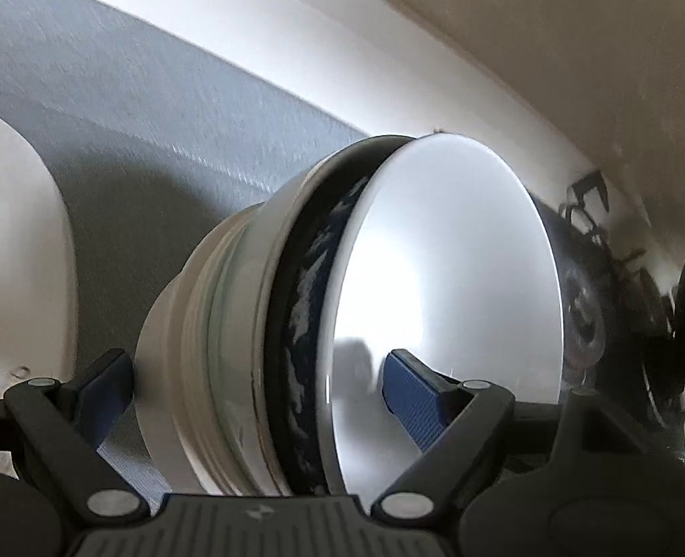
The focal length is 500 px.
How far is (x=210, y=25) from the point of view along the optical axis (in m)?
0.376

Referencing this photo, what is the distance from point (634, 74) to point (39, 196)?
0.675 m

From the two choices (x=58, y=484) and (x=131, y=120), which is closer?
(x=58, y=484)

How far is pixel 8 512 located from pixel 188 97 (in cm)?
32.4

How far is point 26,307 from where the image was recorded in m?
0.180

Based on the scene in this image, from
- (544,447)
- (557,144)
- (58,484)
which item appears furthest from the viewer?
(557,144)

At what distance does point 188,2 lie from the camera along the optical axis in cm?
37.1

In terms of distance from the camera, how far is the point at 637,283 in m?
0.669

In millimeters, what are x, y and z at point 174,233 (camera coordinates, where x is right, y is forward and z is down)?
(-98, 279, -26)

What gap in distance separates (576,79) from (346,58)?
0.311 metres

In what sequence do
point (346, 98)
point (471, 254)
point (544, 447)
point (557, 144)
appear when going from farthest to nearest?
point (557, 144), point (346, 98), point (471, 254), point (544, 447)

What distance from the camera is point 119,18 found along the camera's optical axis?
12.22 inches

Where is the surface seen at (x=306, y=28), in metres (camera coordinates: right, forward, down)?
(-0.031, 0.462, -0.253)

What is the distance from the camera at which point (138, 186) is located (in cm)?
27.5

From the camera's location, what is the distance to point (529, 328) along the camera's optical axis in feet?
0.637

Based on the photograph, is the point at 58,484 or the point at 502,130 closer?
the point at 58,484

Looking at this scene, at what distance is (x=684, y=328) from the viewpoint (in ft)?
2.234

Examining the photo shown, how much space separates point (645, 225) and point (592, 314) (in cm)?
44.7

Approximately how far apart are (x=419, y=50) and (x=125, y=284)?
416mm

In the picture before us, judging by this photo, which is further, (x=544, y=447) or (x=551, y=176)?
(x=551, y=176)

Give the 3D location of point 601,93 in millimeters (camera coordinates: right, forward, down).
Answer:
(358, 573, -235)

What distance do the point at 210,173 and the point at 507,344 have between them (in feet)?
0.709

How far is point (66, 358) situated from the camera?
0.183 meters
